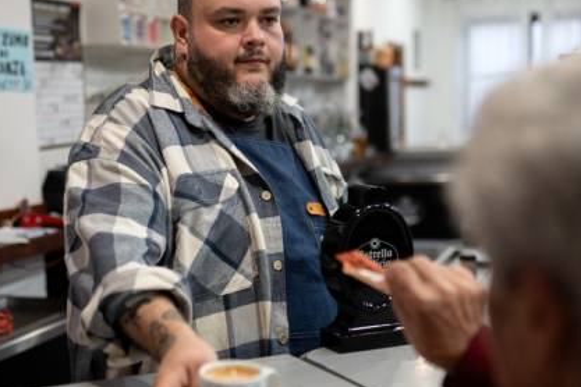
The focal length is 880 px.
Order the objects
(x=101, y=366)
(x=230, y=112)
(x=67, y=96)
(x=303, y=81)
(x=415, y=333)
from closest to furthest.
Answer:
(x=415, y=333)
(x=101, y=366)
(x=230, y=112)
(x=67, y=96)
(x=303, y=81)

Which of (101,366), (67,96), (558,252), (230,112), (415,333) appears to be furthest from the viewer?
(67,96)

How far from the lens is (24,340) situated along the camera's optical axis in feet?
10.6

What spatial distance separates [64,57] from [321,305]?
2653mm

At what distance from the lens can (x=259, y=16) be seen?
236 centimetres

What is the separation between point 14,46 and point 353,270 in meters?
2.77

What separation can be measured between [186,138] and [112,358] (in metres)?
0.62

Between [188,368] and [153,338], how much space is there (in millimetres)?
154

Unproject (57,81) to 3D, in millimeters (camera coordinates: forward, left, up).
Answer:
(4316, 1156, 558)

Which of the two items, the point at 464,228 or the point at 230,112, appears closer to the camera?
the point at 464,228

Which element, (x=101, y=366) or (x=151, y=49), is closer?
(x=101, y=366)

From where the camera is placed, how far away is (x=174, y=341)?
4.97 feet

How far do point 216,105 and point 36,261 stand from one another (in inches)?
83.4

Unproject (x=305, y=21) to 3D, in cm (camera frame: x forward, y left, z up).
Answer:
(694, -12, 135)

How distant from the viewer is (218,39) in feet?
7.60

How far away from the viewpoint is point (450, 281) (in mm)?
1303

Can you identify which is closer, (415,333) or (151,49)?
(415,333)

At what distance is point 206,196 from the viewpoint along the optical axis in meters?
2.05

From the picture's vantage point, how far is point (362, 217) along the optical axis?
1917mm

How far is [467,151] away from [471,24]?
1180cm

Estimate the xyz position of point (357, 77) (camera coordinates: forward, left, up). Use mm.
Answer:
(8337, -628, 1097)

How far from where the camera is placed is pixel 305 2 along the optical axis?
6.78 m

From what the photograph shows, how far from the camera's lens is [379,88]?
8.43 metres
